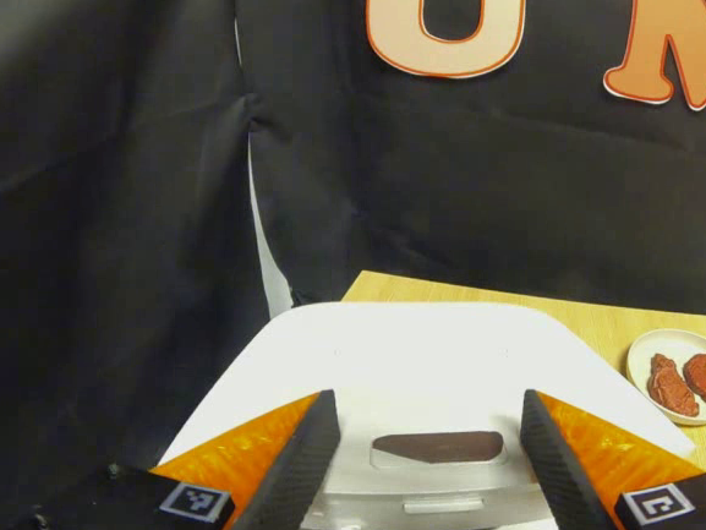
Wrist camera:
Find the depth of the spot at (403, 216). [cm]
74.2 centimetres

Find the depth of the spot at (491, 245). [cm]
68.0 centimetres

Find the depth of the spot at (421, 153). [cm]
65.7 centimetres

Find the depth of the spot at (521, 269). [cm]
67.4 centimetres

